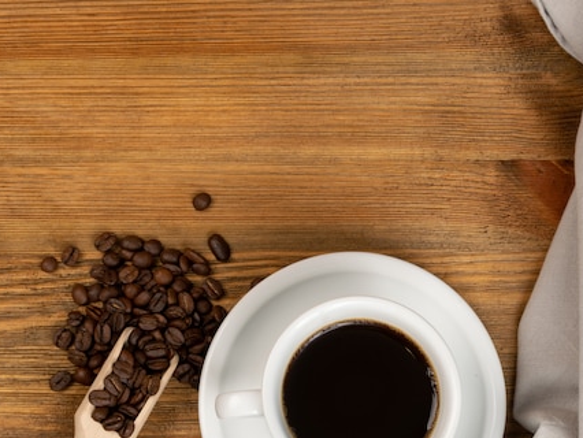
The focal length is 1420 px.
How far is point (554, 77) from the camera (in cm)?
72.2
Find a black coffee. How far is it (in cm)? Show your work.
Pixel: (360, 397)
Edges: (289, 366), (430, 427)
Apparent span = √((430 − 289)² + (427 − 366)²) = 154 px
Actual span ≈ 7.3 cm
Distance = focal length × actual span / apparent span = 1420 × 7.3 / 154 = 67.3 cm
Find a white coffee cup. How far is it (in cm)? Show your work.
Pixel: (289, 351)
Edges: (218, 394), (459, 392)
Apparent span = √((459 − 218)² + (394 − 392)²) = 241 px
Actual span ≈ 11.0 cm
Distance = focal length × actual span / apparent span = 1420 × 11.0 / 241 = 64.8 cm
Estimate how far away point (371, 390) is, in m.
0.675
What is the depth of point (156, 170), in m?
0.722
